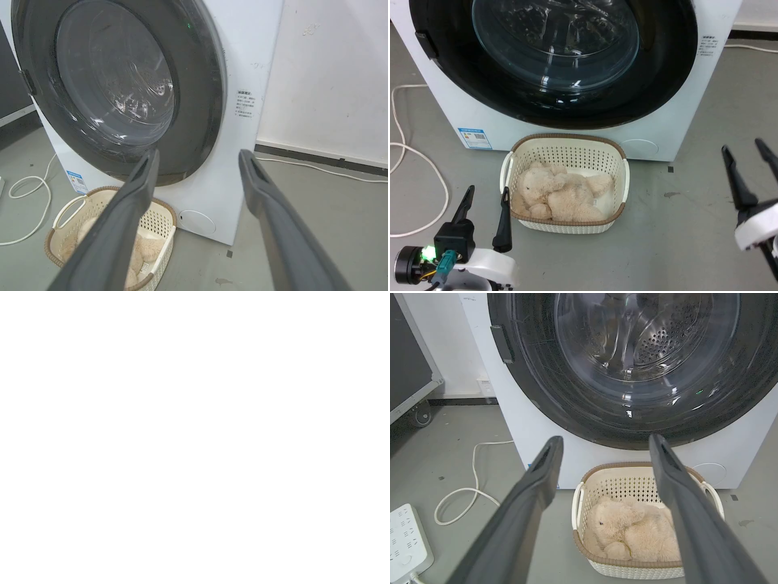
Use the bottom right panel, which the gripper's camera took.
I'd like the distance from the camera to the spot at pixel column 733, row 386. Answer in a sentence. The camera is separated from the spot at pixel column 733, row 386 by 34.7 centimeters.
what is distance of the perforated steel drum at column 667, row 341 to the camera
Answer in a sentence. In camera coordinates, the perforated steel drum at column 667, row 341 has a depth of 39.0 centimeters.
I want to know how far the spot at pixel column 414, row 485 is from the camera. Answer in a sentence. Relative to the camera, the spot at pixel column 414, row 485 sits at a depth of 82.8 centimeters.
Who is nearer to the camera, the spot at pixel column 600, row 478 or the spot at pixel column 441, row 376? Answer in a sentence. Out of the spot at pixel column 600, row 478 and the spot at pixel column 441, row 376, closest to the camera is the spot at pixel column 600, row 478.
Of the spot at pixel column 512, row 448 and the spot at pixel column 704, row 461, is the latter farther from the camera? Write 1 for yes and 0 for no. 0
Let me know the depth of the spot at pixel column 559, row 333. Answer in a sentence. The spot at pixel column 559, row 333 lies at roughly 38.8 centimeters from the camera.
